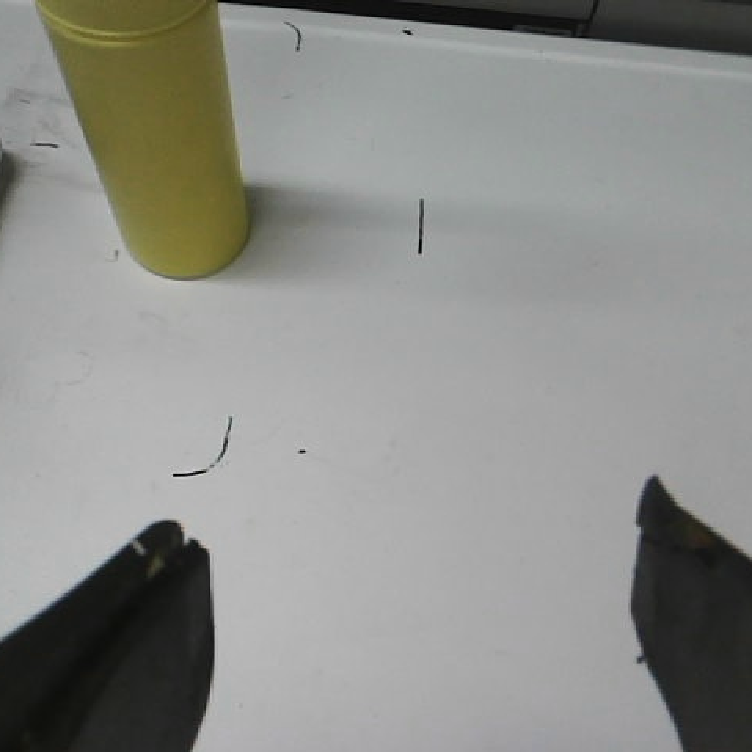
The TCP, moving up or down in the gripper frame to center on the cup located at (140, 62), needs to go 0.072 metres up.
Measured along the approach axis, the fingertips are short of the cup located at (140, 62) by 0.195 metres.
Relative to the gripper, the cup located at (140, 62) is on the left.
